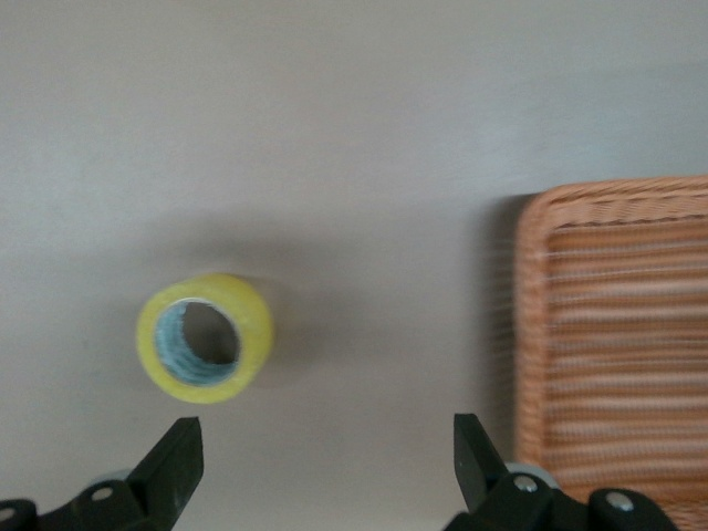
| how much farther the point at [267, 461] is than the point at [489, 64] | 60 millimeters |
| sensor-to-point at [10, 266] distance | 397 millimeters |
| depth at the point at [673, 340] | 381 millimeters |
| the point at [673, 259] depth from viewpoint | 370 millimeters |
